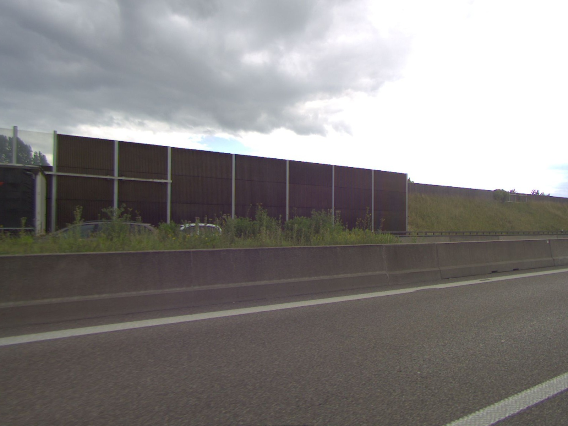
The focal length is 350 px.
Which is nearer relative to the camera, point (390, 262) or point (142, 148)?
point (390, 262)

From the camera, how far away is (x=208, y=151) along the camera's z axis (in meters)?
27.5

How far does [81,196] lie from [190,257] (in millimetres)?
13423

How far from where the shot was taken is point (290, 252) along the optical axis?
6.94 meters

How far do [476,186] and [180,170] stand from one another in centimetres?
5634

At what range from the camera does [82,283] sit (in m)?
5.16

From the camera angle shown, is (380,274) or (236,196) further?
(236,196)

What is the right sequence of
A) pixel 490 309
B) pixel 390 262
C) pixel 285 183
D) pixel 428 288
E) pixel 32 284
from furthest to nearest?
pixel 285 183
pixel 390 262
pixel 428 288
pixel 490 309
pixel 32 284

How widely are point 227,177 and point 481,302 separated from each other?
23719 mm

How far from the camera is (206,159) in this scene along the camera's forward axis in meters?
27.3

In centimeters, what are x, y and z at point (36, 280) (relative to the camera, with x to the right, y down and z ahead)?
(-339, 90, 489)

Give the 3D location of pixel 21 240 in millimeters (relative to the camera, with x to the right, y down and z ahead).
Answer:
(-4990, 509, 6778)

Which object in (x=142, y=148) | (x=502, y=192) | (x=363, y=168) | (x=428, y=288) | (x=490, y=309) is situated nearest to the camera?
(x=490, y=309)

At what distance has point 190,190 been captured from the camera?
87.6ft

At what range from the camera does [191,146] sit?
26782mm

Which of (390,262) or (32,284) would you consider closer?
(32,284)

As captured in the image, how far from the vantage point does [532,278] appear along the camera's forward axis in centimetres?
908

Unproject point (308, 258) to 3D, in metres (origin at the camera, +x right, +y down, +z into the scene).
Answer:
(0.50, 0.90, 7.12)

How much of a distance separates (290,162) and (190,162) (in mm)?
8818

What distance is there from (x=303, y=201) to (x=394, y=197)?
1154 centimetres

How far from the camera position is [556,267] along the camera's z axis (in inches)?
435

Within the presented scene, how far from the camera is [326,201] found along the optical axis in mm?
32865

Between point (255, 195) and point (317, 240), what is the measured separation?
21.7 m
